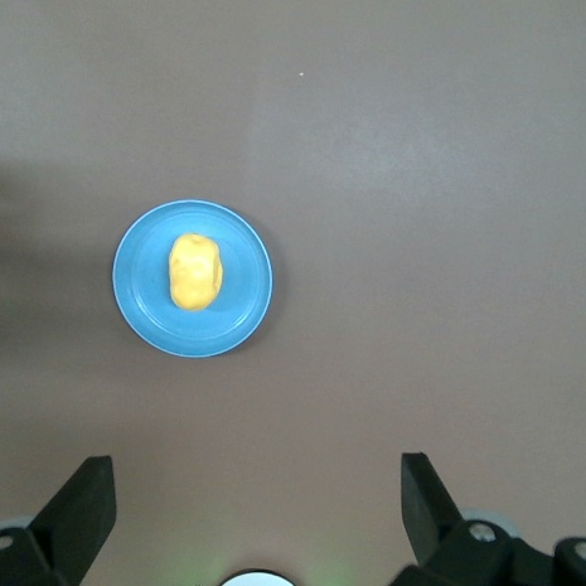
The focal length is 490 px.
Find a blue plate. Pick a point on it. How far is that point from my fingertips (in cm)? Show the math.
Where the fingertips would meet: at (258, 463), depth: about 16.4 cm
Blue plate: at (207, 333), depth: about 62.9 cm
Forward = object depth - fingertip depth = 62.9 - 16.4 = 46.5 cm
Right of the fingertips: about -9.6 cm
Down from the fingertips: about 0.2 cm
Distance = sqrt(forward^2 + right^2 + down^2) = sqrt(46.5^2 + (-9.6)^2 + 0.2^2) = 47.5 cm
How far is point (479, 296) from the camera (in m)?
0.629
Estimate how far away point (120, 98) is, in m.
0.590
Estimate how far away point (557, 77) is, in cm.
58.3
